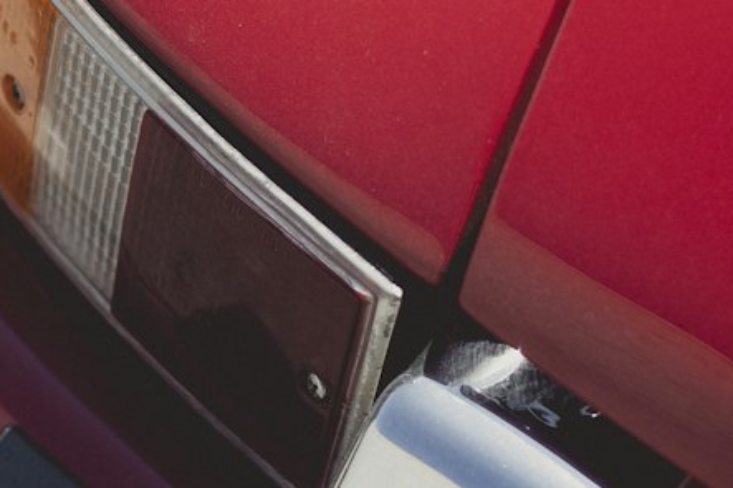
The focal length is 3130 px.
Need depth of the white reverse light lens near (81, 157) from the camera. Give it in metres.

0.935 metres

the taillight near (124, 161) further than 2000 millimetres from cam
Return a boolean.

false

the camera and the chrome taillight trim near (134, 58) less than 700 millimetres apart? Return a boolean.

false

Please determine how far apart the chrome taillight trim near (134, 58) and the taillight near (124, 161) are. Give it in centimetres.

3.8 centimetres

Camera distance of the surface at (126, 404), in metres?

0.970 metres

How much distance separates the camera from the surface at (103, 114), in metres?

0.915 metres

